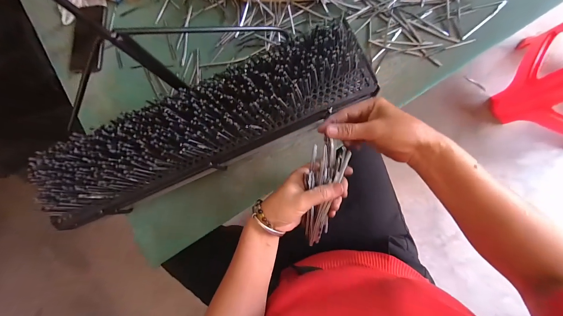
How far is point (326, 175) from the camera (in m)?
0.319
